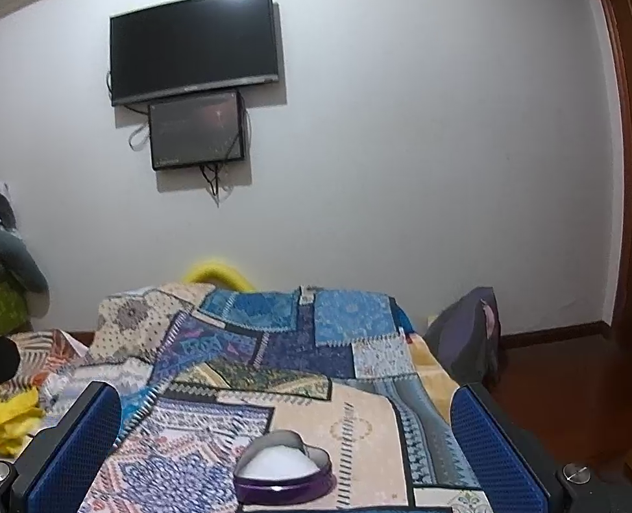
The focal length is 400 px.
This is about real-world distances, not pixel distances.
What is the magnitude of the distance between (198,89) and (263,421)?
1.398m

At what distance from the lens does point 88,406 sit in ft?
0.297

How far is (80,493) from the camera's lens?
0.247 ft

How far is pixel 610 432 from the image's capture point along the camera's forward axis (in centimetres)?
114.1

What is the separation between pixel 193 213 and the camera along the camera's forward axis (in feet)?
5.461

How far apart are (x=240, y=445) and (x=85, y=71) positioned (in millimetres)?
1802

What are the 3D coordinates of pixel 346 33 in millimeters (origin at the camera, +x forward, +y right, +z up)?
(1522, 145, 952)

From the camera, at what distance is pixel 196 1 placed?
139.9cm

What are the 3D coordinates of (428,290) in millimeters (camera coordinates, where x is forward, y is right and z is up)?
(1773, 513, -152)

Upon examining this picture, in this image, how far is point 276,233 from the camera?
5.562 feet

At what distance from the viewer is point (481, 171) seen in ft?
5.467

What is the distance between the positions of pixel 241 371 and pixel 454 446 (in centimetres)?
34.2

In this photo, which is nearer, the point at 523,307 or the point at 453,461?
the point at 453,461

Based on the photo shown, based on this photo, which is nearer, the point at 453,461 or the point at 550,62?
the point at 453,461

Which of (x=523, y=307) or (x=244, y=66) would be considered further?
(x=523, y=307)

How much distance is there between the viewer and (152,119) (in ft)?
4.908

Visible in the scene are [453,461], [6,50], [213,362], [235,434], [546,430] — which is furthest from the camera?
[6,50]

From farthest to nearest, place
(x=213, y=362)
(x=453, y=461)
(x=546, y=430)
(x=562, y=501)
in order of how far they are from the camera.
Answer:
(x=546, y=430) > (x=213, y=362) > (x=453, y=461) > (x=562, y=501)

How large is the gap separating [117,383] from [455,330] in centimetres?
130.6

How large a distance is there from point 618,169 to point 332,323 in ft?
5.978

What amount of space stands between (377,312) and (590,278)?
1590 mm

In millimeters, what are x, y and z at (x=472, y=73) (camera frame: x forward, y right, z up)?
(1572, 714, 821)

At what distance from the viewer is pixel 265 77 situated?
1.489 m
